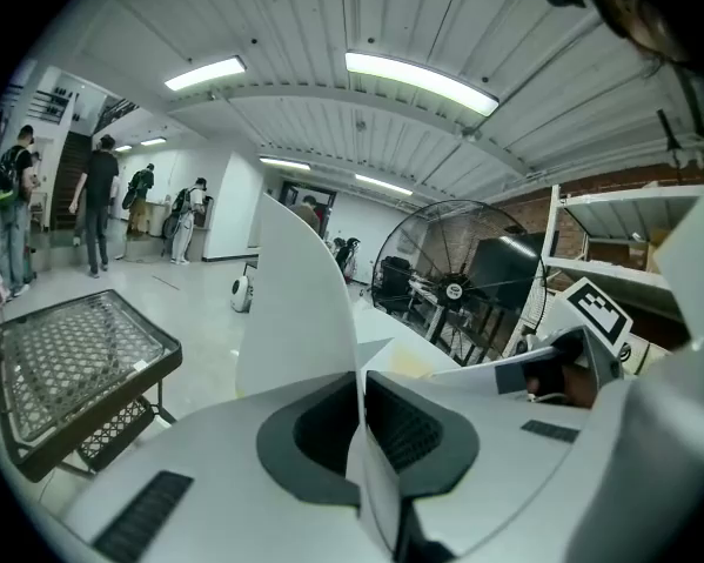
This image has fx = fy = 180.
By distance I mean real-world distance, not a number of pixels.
straight-line distance point x=504, y=192 to point x=488, y=187	2.0 ft
point x=229, y=227 depth value	12.1 ft
point x=488, y=187 distance from viewpoint	7.9 ft
